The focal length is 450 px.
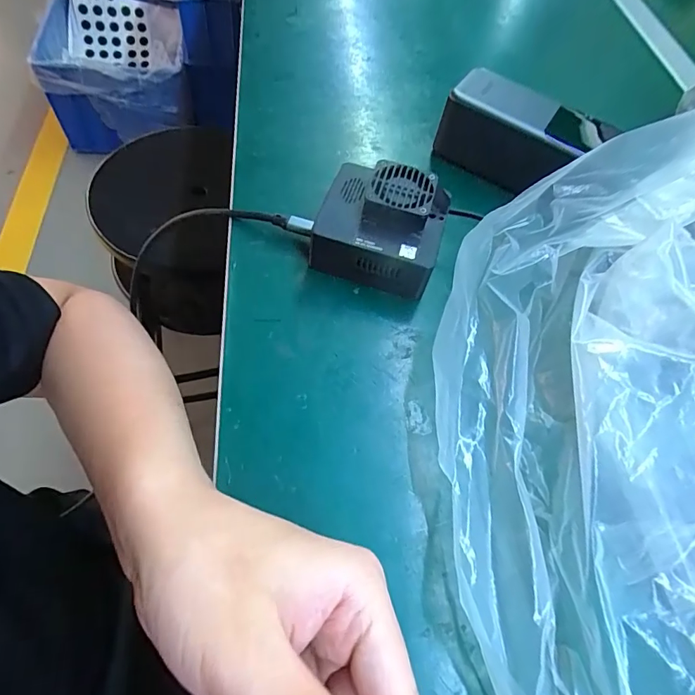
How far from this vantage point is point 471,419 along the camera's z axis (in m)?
0.240

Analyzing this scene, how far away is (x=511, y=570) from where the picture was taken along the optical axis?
20.7cm

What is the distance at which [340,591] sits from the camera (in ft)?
0.488

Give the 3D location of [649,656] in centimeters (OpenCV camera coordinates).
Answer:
(12.3, 12.6, 18.5)

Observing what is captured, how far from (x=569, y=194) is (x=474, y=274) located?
69 mm

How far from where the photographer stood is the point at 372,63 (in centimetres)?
44.3

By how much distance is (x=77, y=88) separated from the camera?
52.07 inches

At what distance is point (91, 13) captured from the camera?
1433mm

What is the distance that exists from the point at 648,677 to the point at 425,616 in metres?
0.090

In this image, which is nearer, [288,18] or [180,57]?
[288,18]

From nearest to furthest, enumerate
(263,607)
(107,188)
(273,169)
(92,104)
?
(263,607)
(273,169)
(107,188)
(92,104)

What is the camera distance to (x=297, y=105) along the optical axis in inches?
14.91

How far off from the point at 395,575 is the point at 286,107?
0.357 meters

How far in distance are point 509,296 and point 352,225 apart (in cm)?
10.2

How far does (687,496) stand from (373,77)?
1.351 feet

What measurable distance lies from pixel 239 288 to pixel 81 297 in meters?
0.113

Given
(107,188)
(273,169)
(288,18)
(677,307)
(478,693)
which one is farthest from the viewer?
(107,188)

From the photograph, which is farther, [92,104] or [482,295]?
[92,104]

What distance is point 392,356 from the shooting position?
10.63 inches

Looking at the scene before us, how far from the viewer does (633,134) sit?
0.226 meters

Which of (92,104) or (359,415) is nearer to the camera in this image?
(359,415)

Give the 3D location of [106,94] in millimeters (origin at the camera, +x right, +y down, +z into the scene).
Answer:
(-718, -754, 1354)

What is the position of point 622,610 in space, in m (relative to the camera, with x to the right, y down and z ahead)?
(0.117, 0.112, 0.193)
